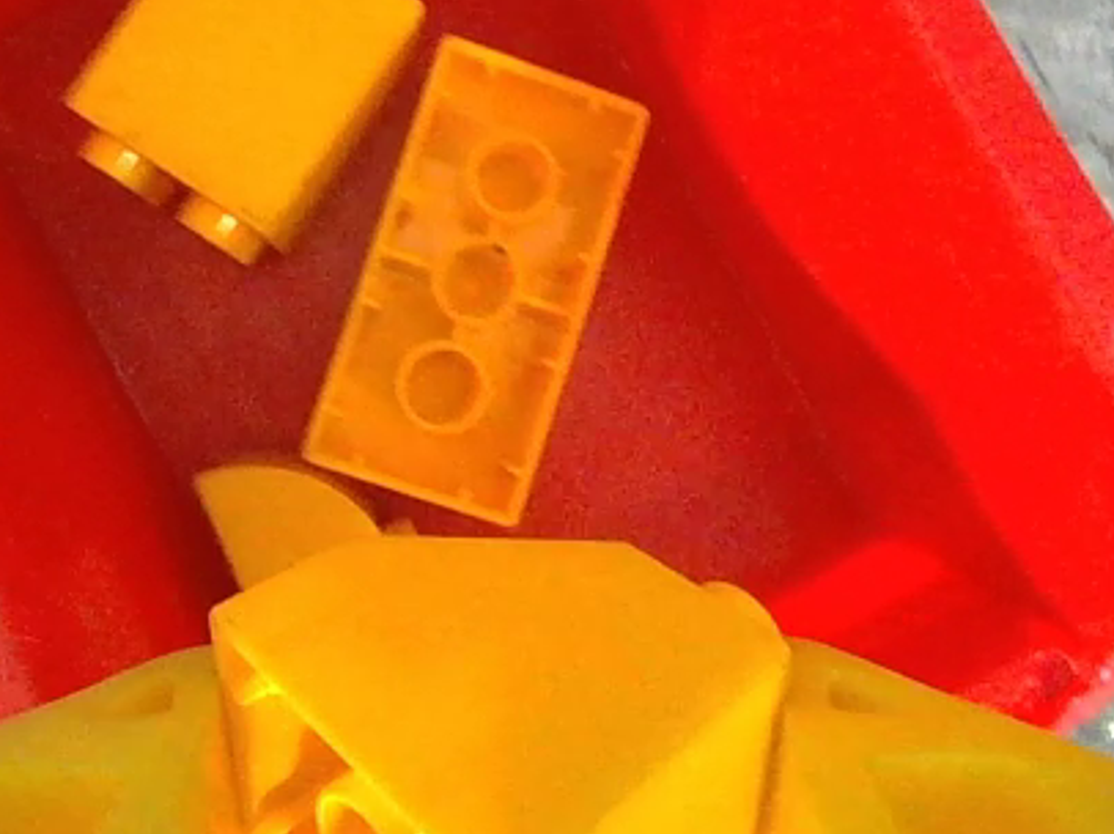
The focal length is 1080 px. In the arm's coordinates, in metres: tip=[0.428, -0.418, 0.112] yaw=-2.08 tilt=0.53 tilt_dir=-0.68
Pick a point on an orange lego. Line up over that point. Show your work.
Orange lego: pixel (478, 281)
Where the gripper would land: (491, 713)
Error right in the image: about 0.003 m
Error up in the image: about 0.043 m
Image right, in the arm's axes = (cos(yaw), sin(yaw)) = (cos(-2.08), sin(-2.08)) = (-0.487, -0.873)
Image up, in the arm's axes = (-sin(yaw), cos(yaw)) = (0.873, -0.487)
Move = error right * image right + error up * image up = 0.003 * (-0.487, -0.873) + 0.043 * (0.873, -0.487) = (0.036, -0.024) m
New position = tip + move = (0.428, -0.418) + (0.036, -0.024) = (0.464, -0.442) m
Distance to move = sqrt(0.036^2 + (-0.024)^2) = 0.043 m
Lined up to begin with (within 0.02 m)? 0.043 >= 0.02, so no
